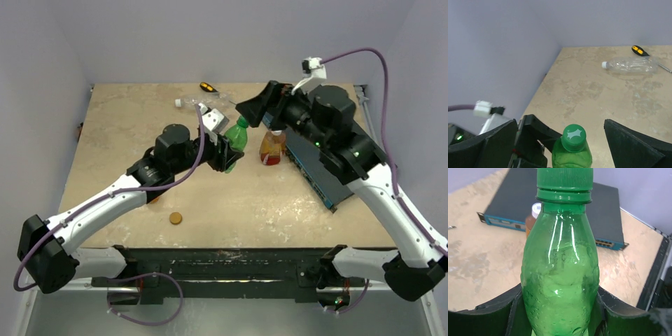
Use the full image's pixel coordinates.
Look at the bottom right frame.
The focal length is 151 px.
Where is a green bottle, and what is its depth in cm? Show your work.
Location: (560, 273)
Opposite edges: (523, 252), (597, 252)
Span in the image = 597 - 523 = 74 px
Physical span ≈ 4.3 cm
Depth = focal length · physical span / span in the image = 151 · 4.3 / 74 = 8.8 cm
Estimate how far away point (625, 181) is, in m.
0.615
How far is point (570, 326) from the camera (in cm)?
9.1
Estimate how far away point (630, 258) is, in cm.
52.0
